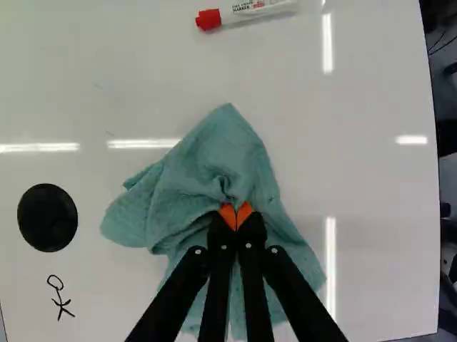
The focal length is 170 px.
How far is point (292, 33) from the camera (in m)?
0.208
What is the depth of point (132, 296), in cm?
22.0
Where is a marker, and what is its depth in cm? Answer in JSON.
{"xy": [250, 13], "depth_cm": 19.7}
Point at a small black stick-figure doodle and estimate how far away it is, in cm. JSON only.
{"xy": [60, 298], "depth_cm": 22.0}
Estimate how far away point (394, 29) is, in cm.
20.6
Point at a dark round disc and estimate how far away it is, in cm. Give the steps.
Location: (47, 216)
Edge pixels: (47, 183), (47, 251)
Apparent size = 251 - 183 = 68 px
Physical size ~ 9.1 cm
Depth = focal length * physical size / apparent size = 170 * 9.1 / 68 = 22.8 cm
